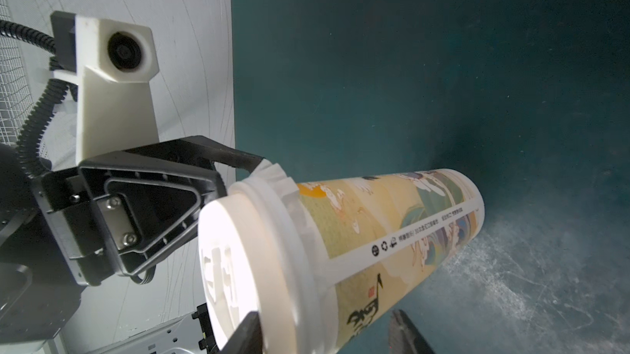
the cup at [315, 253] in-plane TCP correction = left 0.1 cm and up 2.5 cm
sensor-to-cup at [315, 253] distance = 9.3 cm
